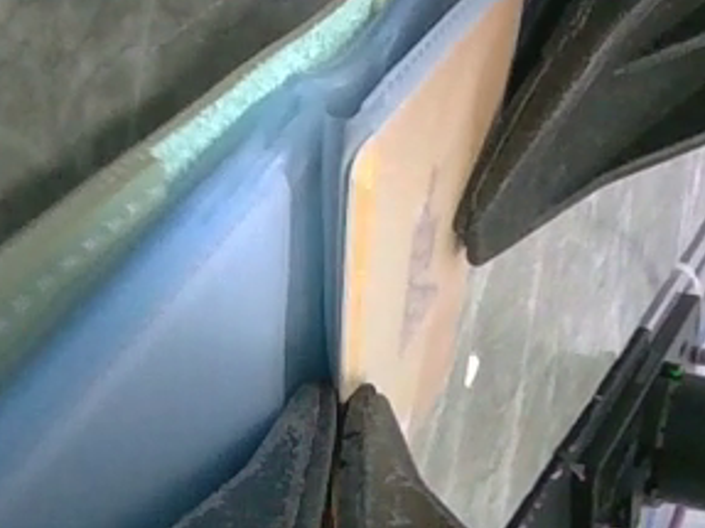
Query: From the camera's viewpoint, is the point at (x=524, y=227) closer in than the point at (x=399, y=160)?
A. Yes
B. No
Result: B
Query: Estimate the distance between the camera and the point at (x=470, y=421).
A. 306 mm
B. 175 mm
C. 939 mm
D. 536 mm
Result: A
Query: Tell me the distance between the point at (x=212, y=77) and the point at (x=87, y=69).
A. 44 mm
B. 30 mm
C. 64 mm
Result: B
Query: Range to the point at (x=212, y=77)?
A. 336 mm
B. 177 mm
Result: B
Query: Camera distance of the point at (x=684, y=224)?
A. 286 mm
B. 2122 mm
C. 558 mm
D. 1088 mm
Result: C
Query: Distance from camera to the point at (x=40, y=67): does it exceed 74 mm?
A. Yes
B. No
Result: A
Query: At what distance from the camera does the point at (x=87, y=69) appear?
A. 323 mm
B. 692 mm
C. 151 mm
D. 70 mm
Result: C
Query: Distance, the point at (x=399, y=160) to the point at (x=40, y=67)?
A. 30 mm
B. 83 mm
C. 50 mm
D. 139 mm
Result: C
